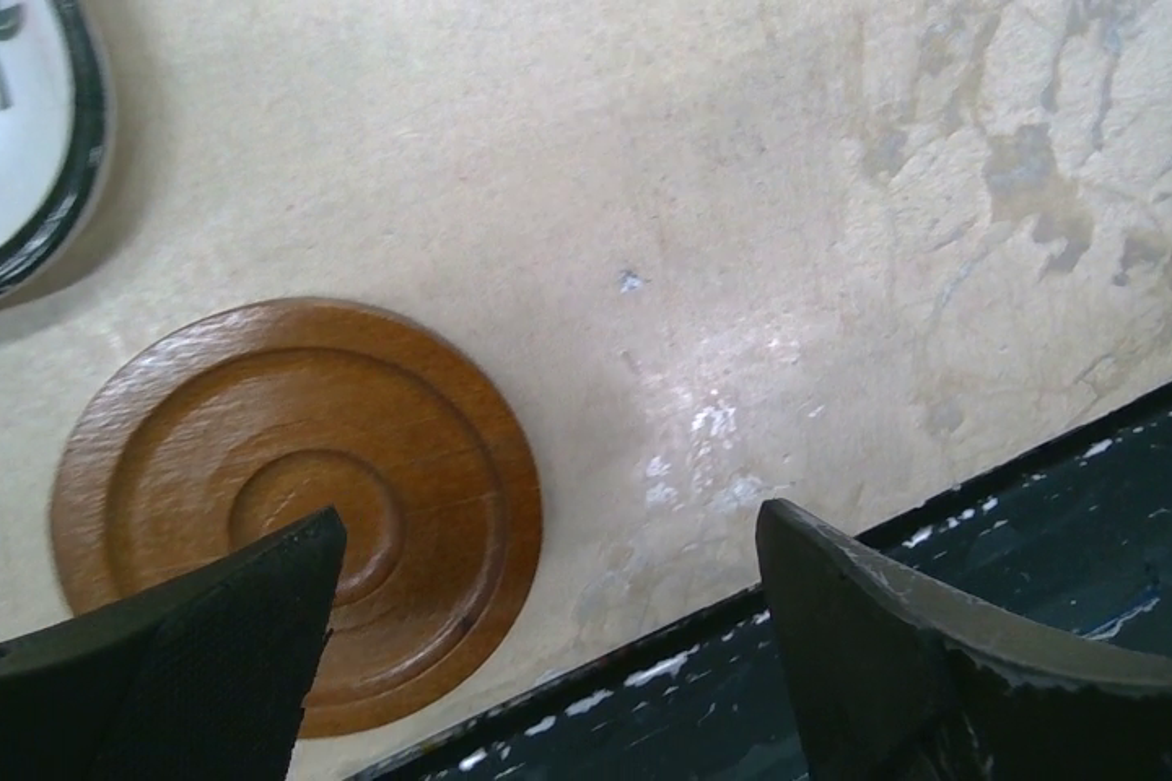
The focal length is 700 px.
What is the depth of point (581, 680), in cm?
20.0
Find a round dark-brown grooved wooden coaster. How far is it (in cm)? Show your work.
Pixel: (300, 405)
Edge pixels: (101, 389), (516, 616)
Apparent size = sqrt((516 - 101)**2 + (616 - 389)**2) = 473 px
Real size ~ 10.9 cm
Depth = focal length * real size / apparent size = 700 * 10.9 / 473 = 16.1 cm
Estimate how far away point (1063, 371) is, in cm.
21.8
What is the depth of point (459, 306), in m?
0.173
